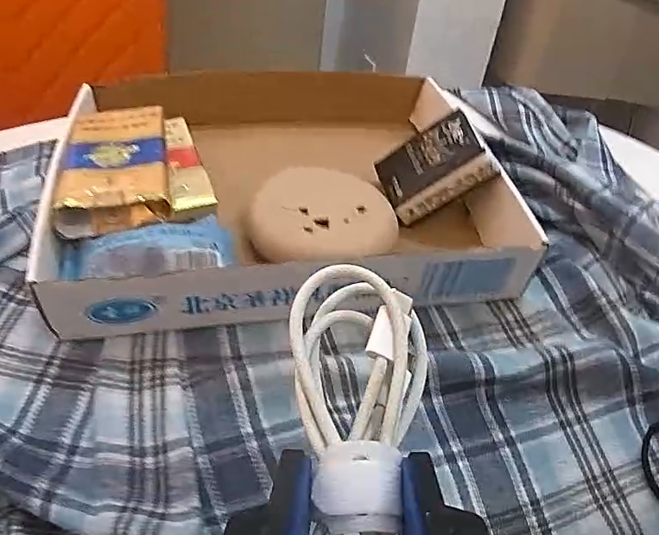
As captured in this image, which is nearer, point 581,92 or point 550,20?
point 550,20

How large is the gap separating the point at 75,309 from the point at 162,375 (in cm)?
4.8

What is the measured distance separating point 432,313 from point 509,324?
0.041 m

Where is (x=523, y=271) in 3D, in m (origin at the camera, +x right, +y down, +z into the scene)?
(0.098, 0.001, 0.255)

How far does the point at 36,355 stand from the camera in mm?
216

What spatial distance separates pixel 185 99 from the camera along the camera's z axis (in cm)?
33.7

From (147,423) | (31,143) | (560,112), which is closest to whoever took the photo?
(147,423)

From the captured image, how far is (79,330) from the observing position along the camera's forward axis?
0.217 meters

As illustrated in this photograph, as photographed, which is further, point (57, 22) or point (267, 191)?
point (57, 22)

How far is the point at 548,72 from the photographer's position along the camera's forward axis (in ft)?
4.410

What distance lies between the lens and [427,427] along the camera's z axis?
0.689 feet

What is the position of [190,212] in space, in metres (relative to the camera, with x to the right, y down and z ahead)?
(-0.069, -0.028, 0.259)

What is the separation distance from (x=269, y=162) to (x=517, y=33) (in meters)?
1.239

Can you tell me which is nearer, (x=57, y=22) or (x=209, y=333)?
(x=209, y=333)

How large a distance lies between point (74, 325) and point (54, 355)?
2.0cm

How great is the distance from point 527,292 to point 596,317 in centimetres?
4.2

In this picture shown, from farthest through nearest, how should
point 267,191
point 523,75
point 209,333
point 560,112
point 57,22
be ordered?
point 523,75
point 57,22
point 560,112
point 267,191
point 209,333

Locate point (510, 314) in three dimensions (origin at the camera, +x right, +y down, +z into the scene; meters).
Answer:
(0.094, 0.023, 0.265)

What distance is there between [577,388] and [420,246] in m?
0.114

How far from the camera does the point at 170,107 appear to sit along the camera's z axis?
337 mm

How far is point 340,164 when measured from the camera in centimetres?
33.7

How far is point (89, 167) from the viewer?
0.784 ft

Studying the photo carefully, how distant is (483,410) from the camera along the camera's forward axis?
21.8 cm
